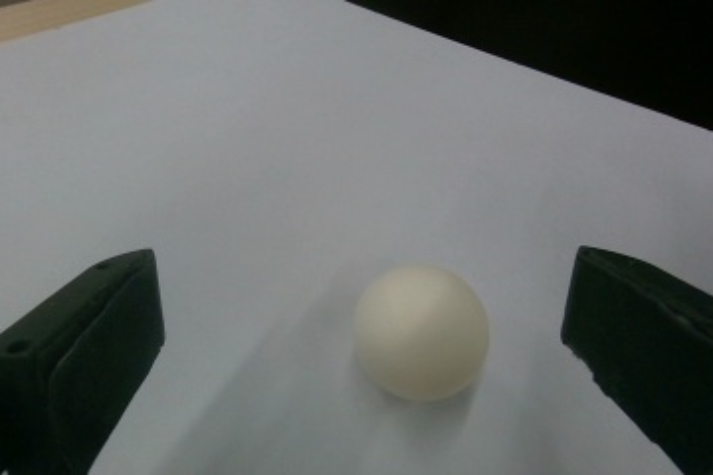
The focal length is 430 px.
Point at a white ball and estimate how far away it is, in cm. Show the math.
Position in the image: (418, 321)
Edges: (421, 266), (421, 400)
Size in pixels = 400 - 266 = 134 px
Physical size ≈ 3.8 cm
Depth = focal length * physical size / size in pixels = 430 * 3.8 / 134 = 12.2 cm
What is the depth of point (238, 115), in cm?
23.4
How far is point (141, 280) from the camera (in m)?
0.076
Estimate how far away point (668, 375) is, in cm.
6.1
